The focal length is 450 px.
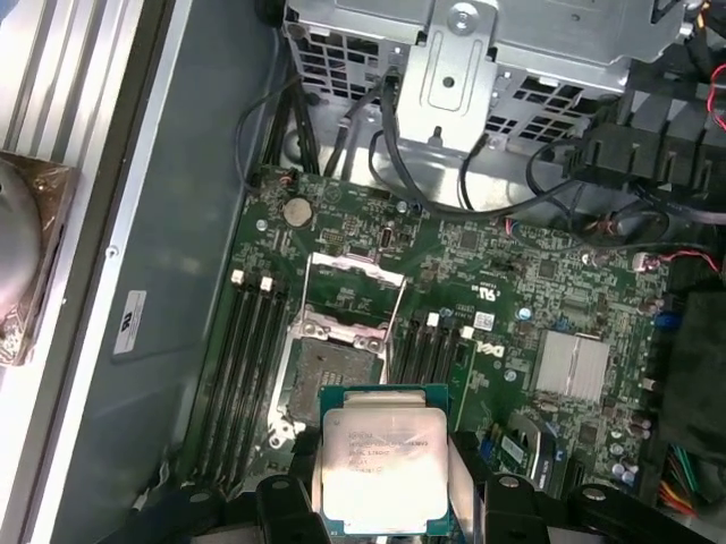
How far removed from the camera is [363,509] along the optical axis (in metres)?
0.15

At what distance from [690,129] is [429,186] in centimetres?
15.9

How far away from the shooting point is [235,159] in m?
0.29

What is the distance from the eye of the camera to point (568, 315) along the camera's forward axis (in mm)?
315

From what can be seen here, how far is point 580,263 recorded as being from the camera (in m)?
0.32

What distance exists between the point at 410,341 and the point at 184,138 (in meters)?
0.19

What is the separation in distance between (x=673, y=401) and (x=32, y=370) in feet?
1.49

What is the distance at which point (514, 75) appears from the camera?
0.826 ft

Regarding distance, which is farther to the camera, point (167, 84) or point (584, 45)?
point (584, 45)

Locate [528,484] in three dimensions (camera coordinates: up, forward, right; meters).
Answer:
(-0.050, 0.108, 0.041)

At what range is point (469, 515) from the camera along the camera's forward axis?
0.390 feet

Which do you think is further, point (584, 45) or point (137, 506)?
point (137, 506)

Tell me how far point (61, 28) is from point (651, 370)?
514mm

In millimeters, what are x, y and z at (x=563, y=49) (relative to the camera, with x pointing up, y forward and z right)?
(124, 243, 111)

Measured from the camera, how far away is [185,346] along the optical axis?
0.28 m

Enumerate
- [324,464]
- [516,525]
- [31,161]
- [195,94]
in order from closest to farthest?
[516,525]
[324,464]
[195,94]
[31,161]

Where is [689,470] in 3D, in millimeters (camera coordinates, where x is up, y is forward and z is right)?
(-120, 275, 203)

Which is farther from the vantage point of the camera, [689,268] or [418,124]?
[689,268]

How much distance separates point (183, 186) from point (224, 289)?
11.3cm

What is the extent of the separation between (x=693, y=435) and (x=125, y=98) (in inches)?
13.45

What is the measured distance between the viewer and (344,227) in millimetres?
321

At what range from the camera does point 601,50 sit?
0.795ft

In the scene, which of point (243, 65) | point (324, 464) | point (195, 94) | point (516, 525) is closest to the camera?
point (516, 525)
